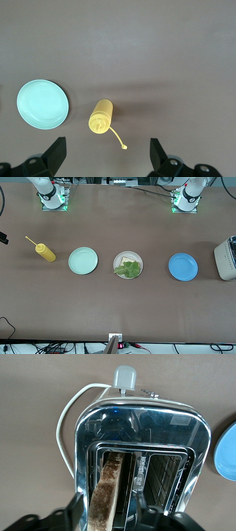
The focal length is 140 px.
(1) Tell me if the yellow squeeze bottle @ <100, 117> is nearer to the camera than 20 inches. Yes or no?
Solution: Yes
(2) Report the depth value at the surface at <126, 55>. [inches] No need to be exact. Leave out the unit.
Solution: 21
(3) How far from the camera would you say the surface at <18, 73> is, in inches? No need to be exact. Leave out the unit.
Solution: 22
(4) Let me know the depth of the surface at <198, 49>. [inches] No need to be exact. Leave out the unit.
Solution: 21
